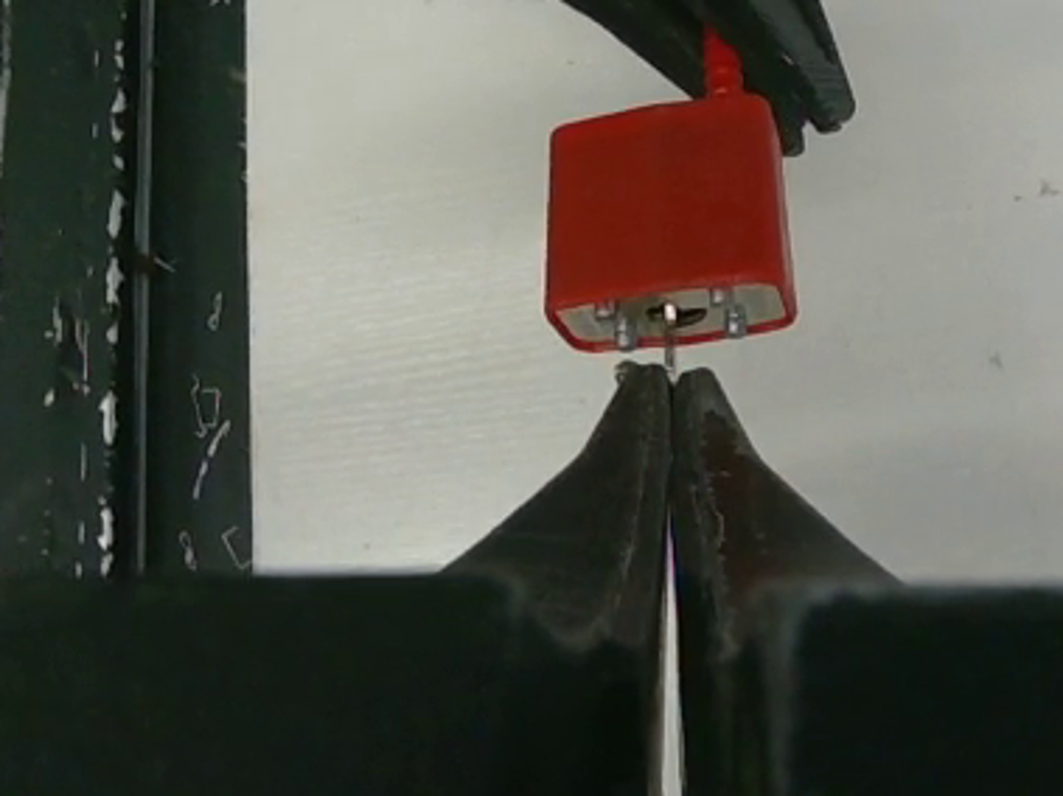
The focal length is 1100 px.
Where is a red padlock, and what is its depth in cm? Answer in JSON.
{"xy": [666, 220], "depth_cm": 14.9}
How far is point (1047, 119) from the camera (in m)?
0.371
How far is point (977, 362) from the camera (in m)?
0.347
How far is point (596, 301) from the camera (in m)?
0.147
